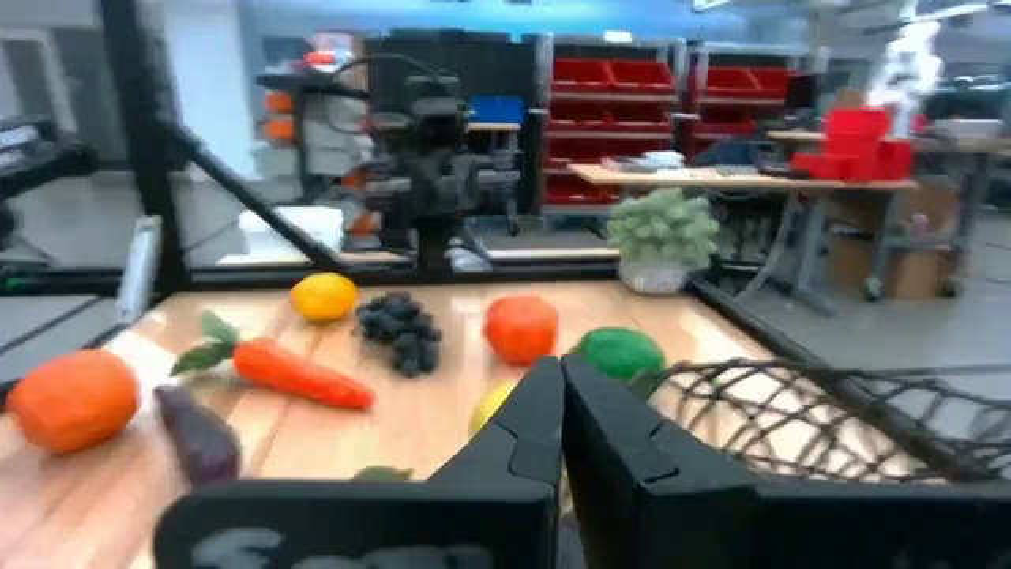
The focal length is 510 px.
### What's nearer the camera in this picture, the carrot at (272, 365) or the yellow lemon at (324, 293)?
The carrot

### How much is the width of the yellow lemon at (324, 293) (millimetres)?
73 millimeters

